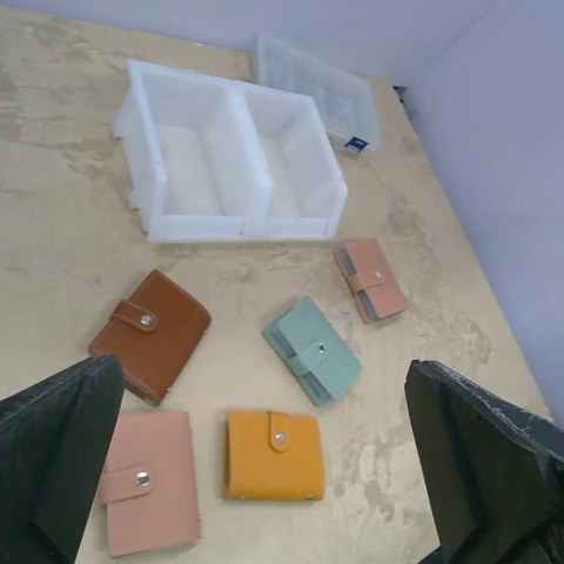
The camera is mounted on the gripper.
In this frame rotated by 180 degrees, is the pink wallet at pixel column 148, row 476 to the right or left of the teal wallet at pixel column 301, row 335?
Right.
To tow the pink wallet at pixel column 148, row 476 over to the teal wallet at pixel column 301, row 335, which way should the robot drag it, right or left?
Right.
